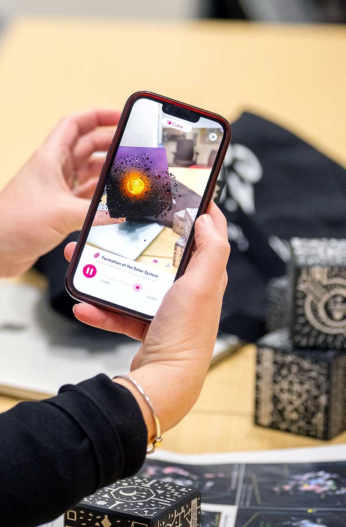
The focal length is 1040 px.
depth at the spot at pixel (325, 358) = 92.0 centimeters
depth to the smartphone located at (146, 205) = 72.3 centimeters
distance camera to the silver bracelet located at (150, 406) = 63.4 centimeters
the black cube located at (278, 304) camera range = 106.1 centimeters
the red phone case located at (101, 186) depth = 72.9 centimeters
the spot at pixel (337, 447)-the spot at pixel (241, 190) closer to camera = the spot at pixel (337, 447)
